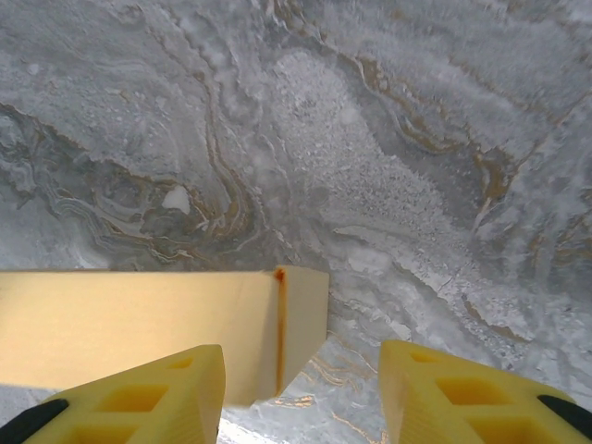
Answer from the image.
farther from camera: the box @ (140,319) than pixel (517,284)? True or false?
False
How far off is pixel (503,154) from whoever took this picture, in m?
0.207 metres
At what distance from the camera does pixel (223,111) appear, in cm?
25.0 centimetres
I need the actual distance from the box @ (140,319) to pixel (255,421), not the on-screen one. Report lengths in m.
0.127 metres
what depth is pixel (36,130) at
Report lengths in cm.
28.3 centimetres
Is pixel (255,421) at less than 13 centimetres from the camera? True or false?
False
